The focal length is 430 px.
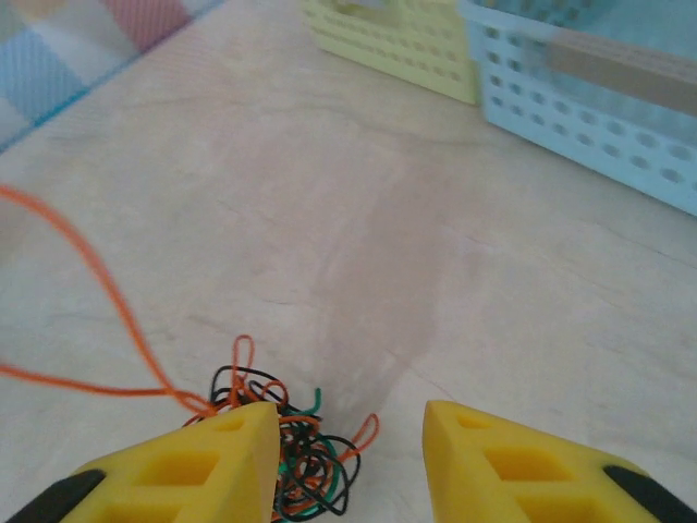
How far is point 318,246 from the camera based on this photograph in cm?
27.7

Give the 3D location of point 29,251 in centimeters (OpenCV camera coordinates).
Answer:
(-28.4, -1.1, 38.4)

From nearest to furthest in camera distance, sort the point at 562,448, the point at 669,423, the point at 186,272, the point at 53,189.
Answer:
the point at 562,448
the point at 669,423
the point at 186,272
the point at 53,189

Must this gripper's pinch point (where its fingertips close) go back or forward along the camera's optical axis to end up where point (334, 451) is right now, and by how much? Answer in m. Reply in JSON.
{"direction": "forward", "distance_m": 0.104}

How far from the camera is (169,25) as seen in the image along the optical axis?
0.594 metres

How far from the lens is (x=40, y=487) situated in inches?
9.69

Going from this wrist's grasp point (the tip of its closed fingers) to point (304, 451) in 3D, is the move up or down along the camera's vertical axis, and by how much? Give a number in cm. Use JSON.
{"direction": "down", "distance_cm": 4.8}

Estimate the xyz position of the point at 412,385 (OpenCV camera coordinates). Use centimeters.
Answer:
(3.4, 6.0, 21.1)

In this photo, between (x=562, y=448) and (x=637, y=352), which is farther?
(x=637, y=352)

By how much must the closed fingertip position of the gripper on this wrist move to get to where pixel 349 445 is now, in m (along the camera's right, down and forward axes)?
(0.001, 0.049, 0.104)

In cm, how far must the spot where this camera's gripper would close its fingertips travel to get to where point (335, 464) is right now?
10.9

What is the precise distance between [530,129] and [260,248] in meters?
0.186

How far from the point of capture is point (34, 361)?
0.305m

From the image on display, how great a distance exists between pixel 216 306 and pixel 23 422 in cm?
14.7

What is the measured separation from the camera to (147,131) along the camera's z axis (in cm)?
43.4

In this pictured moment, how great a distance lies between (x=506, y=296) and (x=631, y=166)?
9.0 centimetres

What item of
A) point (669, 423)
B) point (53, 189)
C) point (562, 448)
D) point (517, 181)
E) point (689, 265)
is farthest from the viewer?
point (53, 189)

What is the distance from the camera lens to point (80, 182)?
0.421m

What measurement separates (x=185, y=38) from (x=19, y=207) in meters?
0.278

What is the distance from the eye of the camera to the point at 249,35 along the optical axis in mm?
475

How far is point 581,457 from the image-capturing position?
0.065 meters

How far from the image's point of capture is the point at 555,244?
22.6 centimetres

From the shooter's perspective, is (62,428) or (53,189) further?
(53,189)

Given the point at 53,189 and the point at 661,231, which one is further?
the point at 53,189

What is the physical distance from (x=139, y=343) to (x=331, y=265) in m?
0.138

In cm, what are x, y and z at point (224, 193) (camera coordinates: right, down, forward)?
(-9.4, -5.5, 33.8)

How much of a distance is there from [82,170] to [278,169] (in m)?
0.239
